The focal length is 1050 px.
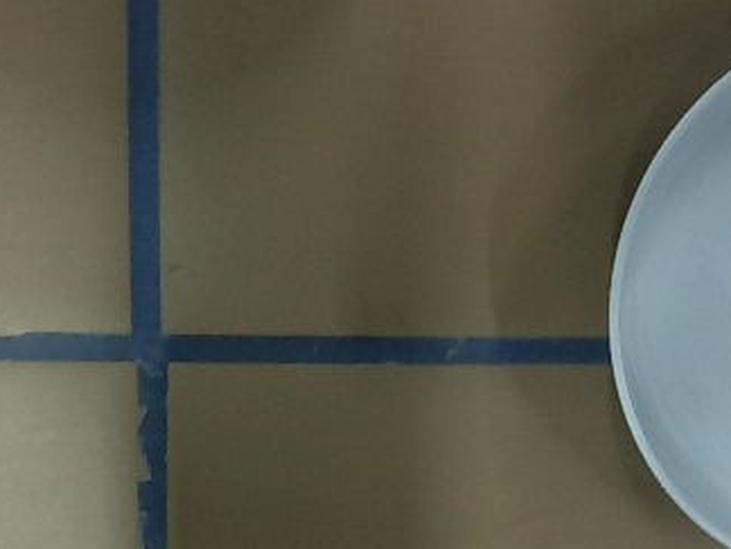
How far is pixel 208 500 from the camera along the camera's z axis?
0.361 meters

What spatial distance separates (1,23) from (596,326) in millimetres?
224

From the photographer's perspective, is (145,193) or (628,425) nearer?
(145,193)

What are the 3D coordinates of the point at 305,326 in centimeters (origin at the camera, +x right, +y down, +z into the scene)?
(-2.1, 1.8, 35.9)

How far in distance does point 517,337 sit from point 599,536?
0.081 metres

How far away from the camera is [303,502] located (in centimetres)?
36.4

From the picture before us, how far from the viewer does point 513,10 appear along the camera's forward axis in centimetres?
35.8

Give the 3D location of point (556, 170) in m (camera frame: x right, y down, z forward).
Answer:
(0.066, -0.036, 0.364)

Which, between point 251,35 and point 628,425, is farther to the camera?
point 628,425

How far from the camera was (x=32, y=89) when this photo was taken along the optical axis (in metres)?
0.343

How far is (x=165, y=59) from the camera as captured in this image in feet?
1.137

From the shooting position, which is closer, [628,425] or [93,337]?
[93,337]

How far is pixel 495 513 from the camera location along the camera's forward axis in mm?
372

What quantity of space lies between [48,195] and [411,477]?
6.17 inches

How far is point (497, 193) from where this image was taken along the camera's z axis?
0.363m

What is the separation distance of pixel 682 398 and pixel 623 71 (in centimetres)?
11.7

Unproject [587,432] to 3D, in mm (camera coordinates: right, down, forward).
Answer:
(80, 57, 374)

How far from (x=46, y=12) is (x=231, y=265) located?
0.100m

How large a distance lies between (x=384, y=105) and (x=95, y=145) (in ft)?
0.316

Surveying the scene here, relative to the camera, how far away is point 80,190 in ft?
1.139

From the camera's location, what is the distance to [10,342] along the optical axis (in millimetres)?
349
